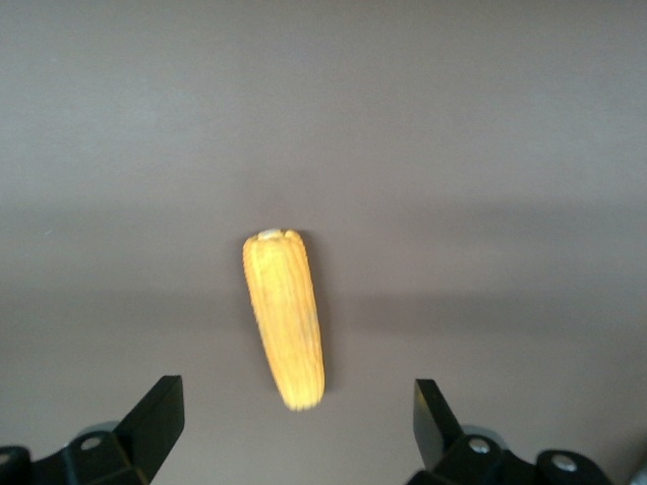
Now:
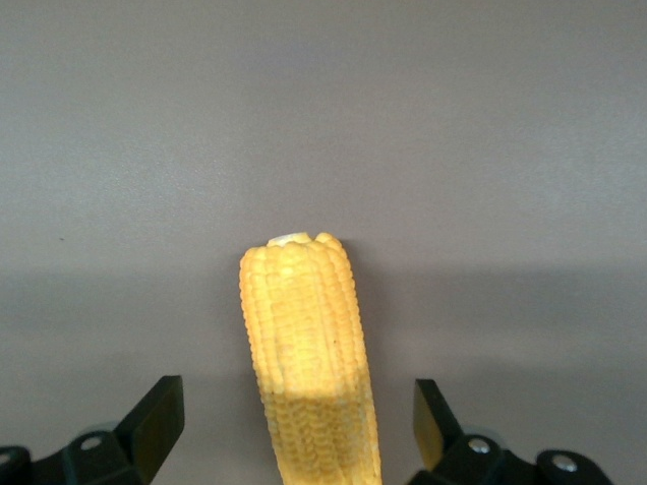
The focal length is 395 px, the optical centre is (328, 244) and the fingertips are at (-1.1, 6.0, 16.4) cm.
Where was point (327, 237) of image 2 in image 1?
[292, 233]
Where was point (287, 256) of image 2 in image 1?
[268, 248]
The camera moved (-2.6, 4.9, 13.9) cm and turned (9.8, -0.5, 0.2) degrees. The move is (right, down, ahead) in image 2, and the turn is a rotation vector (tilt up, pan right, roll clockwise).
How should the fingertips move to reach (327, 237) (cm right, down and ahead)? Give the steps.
In image 1: (292, 233)
Lens distortion: small
Corrected for the turn = (292, 233) rotated by (-9.8, 0.5, -0.2) degrees = (295, 301)
Shift in y = 301 - 237 = 64 px
Pixels from centre = 301 - 244 = 57 px
Depth = (focal length * move down - pixels from centre * move ahead) / shift = (395 * 4.9 - 57 * 13.9) / 64 = (1935.5 - 792.3) / 64 = 1143.2 / 64 = 17.9 cm
Right of the camera = (x - centre x) * depth / focal length = (327 - 328) * 17.9 / 395 = 0.0 cm
Down from the camera = (y - centre y) * depth / focal length = (237 - 244) * 17.9 / 395 = -0.3 cm
Offset = (right, down, depth) - fingertips = (0.0, -0.3, 17.9) - (-1.1, 6.0, 16.4) = (1.1, -6.3, 1.5) cm
If I closed now, would that point be between the fingertips? no
